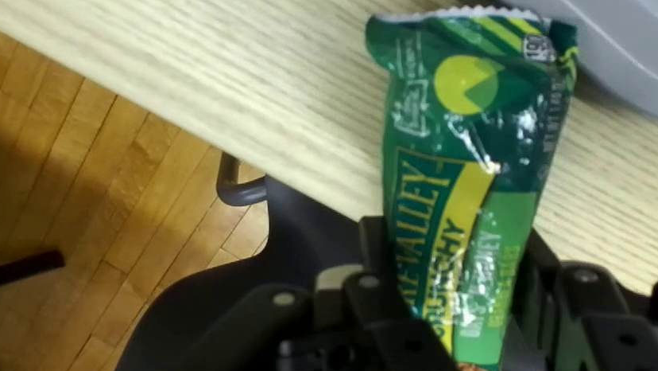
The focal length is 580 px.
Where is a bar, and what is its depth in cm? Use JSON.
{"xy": [460, 142], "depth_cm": 13.1}
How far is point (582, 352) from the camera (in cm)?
10.1
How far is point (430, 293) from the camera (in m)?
0.15
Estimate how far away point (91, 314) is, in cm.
123.3
